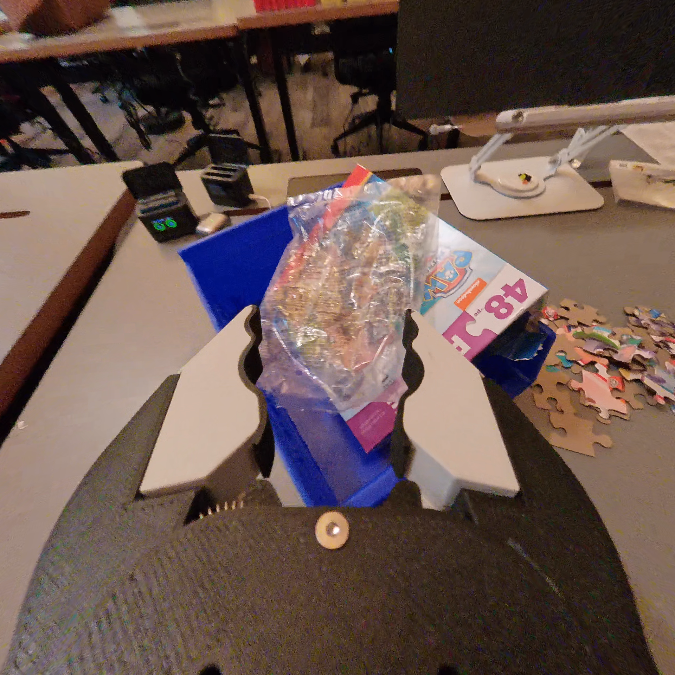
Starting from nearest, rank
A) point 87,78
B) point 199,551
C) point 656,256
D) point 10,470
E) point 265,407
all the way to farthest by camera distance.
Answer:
1. point 199,551
2. point 265,407
3. point 10,470
4. point 656,256
5. point 87,78

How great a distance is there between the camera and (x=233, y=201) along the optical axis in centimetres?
50.4

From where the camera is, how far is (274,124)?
2.41 metres

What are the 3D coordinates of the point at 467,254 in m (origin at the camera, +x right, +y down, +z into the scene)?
(0.098, -0.063, 0.213)

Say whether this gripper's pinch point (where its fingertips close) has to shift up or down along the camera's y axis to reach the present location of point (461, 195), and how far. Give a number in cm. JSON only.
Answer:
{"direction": "up", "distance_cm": 22.6}

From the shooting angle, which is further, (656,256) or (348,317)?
(656,256)

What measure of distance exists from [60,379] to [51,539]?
0.39 m

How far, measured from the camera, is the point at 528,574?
0.04 m

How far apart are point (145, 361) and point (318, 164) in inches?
19.32

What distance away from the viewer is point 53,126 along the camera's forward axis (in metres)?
1.69

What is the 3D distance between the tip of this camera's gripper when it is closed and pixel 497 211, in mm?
434

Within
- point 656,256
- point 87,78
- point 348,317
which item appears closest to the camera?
point 348,317

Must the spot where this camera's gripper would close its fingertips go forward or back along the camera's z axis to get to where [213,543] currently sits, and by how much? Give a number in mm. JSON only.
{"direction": "back", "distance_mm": 104}

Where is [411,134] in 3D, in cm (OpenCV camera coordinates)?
(55.7, -151.8, 212.1)

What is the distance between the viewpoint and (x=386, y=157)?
578 millimetres

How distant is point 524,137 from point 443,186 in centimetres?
102.7

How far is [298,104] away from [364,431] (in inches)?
130.55

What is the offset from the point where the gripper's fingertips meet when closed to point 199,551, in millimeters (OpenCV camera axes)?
(-23, 50, -105)

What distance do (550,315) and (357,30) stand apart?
167.3 cm

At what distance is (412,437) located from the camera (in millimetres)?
71

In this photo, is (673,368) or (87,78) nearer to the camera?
(673,368)

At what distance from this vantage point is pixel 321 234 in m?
0.18

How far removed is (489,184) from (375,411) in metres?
0.48

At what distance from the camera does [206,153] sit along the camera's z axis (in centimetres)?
217.1

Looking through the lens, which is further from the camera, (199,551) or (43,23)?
(43,23)

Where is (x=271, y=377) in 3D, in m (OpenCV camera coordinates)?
(-0.035, 0.021, 0.149)

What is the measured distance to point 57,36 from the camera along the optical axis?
127.2 cm
